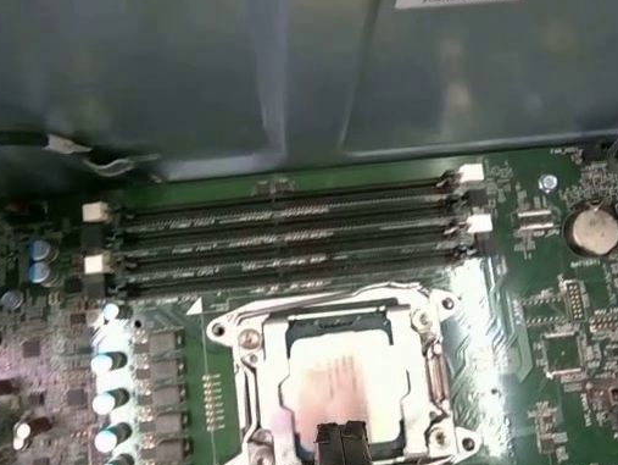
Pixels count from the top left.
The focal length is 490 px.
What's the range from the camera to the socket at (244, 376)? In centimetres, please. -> 18.9 centimetres
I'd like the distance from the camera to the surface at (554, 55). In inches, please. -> 5.5 inches
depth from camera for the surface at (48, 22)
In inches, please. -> 4.2 inches
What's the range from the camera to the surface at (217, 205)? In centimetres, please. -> 20.4 centimetres
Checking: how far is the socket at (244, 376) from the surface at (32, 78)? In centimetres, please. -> 12.4 centimetres
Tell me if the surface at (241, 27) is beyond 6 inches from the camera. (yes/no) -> no
